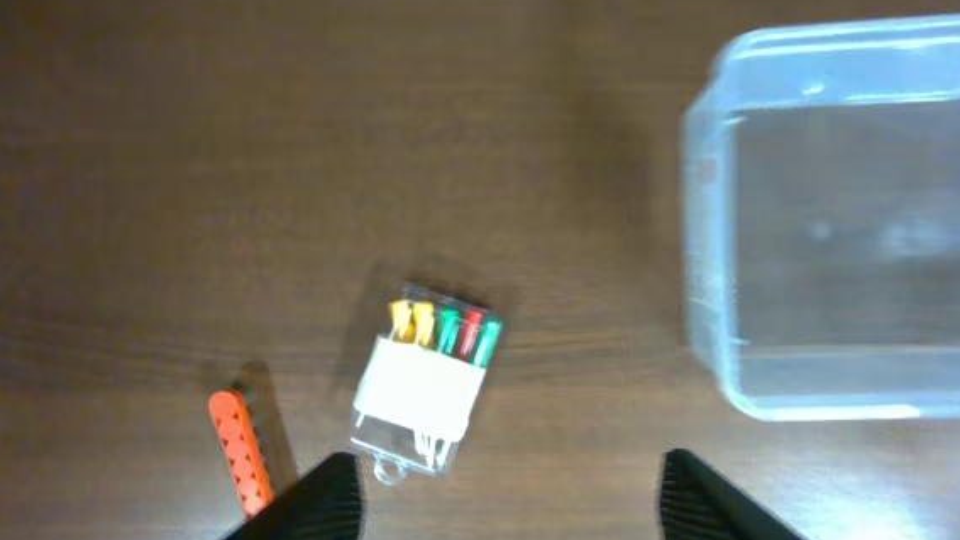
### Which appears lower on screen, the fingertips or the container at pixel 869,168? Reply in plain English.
In the image, the fingertips appear lower than the container at pixel 869,168.

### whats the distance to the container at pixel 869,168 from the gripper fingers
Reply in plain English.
The container at pixel 869,168 is located 35.9 cm from the end effector's fingertips.

